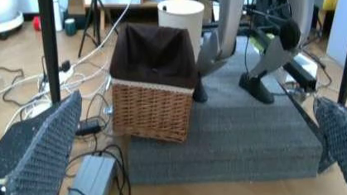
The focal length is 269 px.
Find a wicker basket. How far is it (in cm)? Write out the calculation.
Pixel: (151, 90)
Edge pixels: (113, 106), (189, 116)
Size in pixels = √((189 - 113)² + (116 - 106)²) = 77 px
True size ≈ 29.3 cm
Distance = focal length · true size / size in pixels = 269 · 29.3 / 77 = 102.4 cm
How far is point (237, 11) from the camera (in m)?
1.03
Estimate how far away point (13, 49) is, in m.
2.08
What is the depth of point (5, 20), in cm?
219.3
